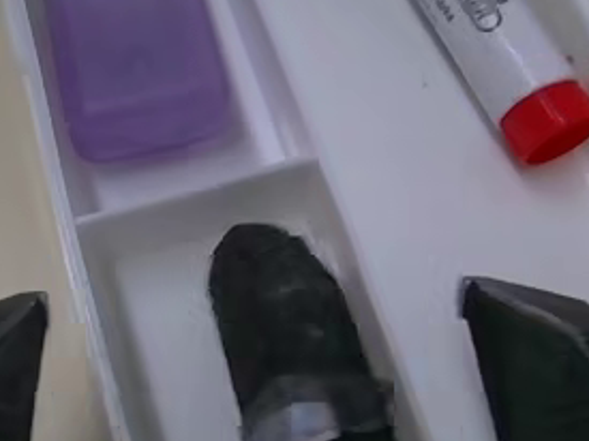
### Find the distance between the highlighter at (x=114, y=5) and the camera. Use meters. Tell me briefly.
The highlighter at (x=114, y=5) sits about 0.135 m away.

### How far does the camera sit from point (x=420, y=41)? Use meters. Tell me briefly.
Looks like 0.149 m.

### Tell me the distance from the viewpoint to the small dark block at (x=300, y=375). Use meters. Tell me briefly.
The camera is 0.108 m from the small dark block at (x=300, y=375).

